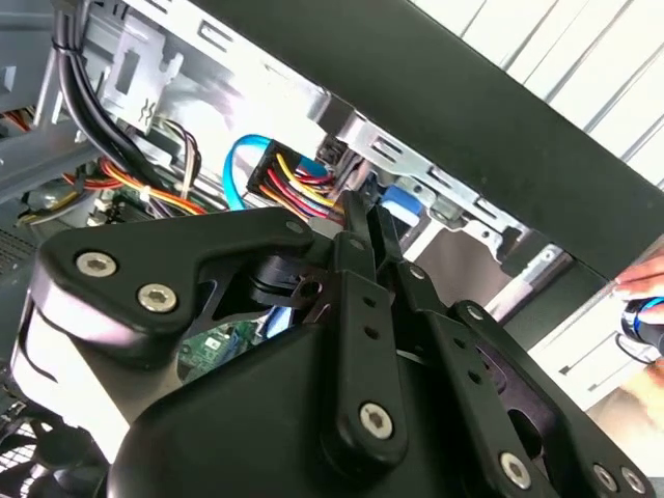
estimated depth of the surface at (127,34) = 24 cm
nearer of the surface at (633,337) and the surface at (607,458) = The surface at (607,458)
dist the surface at (633,337) to the surface at (646,169) = 15 cm
the surface at (43,22) distance to camera = 24 cm
3D dist the surface at (607,458) to the surface at (544,280) = 9 cm
the surface at (646,169)-the surface at (334,330) closer to camera = The surface at (334,330)
estimated 3D distance, the surface at (43,22) to the surface at (127,34) = 5 cm
